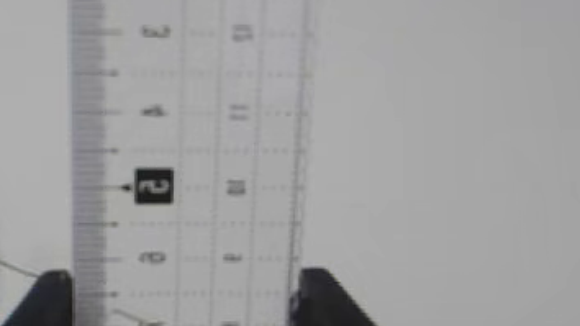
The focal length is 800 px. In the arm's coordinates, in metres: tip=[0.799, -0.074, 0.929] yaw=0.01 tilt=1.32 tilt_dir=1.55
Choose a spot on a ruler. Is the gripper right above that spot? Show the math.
Ruler: pixel (192, 90)
Going straight down, the gripper lands at: (179, 293)
Offset right in the image: about -0.003 m
Offset up in the image: about 0.007 m
Image right, in the arm's axes = (cos(yaw), sin(yaw)) = (cos(0.01), sin(0.01)) = (1.000, 0.010)
Image up, in the arm's axes = (-sin(yaw), cos(yaw)) = (-0.010, 1.000)
Move = offset right * image right + offset up * image up = -0.003 * (1.000, 0.010) + 0.007 * (-0.010, 1.000) = (-0.003, 0.007) m
Goal = tip + move = (0.799, -0.074) + (-0.003, 0.007) = (0.796, -0.067) m
Length of the move = sqrt((-0.003)^2 + 0.007^2) = 0.008 m
Lined up (within 0.02 m)? 0.008 < 0.02, so yes
